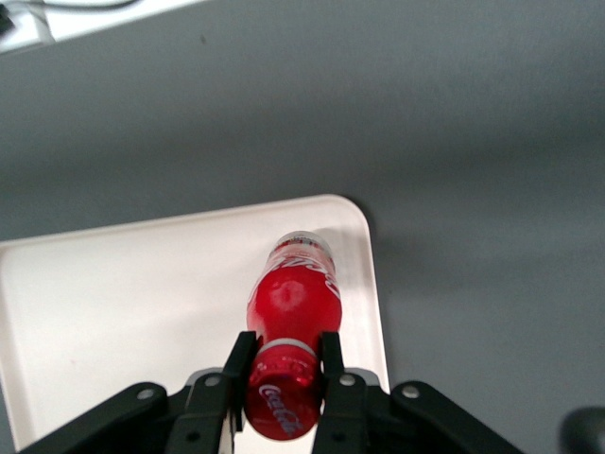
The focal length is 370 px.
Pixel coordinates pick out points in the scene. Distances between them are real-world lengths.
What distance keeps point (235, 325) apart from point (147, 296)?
0.088 m

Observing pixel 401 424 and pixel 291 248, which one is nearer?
pixel 401 424

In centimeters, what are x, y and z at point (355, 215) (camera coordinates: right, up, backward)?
(4.3, 1.1, -31.7)

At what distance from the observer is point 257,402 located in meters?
0.119

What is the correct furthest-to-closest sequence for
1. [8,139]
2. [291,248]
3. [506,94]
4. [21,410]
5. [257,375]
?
1. [21,410]
2. [8,139]
3. [506,94]
4. [291,248]
5. [257,375]

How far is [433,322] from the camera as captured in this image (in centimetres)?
32.4

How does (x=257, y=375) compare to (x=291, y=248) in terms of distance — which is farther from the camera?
(x=291, y=248)

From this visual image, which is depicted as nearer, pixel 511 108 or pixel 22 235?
pixel 511 108

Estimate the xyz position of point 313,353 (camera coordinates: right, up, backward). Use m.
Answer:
(0.002, -0.047, -0.135)

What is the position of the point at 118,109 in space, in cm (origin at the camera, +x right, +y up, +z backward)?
(-17.0, 10.7, -32.7)

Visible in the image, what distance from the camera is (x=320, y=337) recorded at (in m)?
0.152

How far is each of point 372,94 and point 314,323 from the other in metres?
0.222

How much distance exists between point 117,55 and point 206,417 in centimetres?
34.0

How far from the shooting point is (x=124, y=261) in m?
0.341

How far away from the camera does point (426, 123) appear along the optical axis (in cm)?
30.8

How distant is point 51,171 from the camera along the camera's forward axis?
1.110 ft

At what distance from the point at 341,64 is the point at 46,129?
0.906ft

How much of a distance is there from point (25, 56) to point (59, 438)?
0.376 m

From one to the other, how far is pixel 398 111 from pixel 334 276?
0.171m

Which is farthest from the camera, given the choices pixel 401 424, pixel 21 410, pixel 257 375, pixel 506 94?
pixel 21 410

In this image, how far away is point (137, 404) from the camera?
9.8 cm

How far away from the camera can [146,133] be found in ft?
1.075

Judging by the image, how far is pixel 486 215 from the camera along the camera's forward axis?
0.311 m
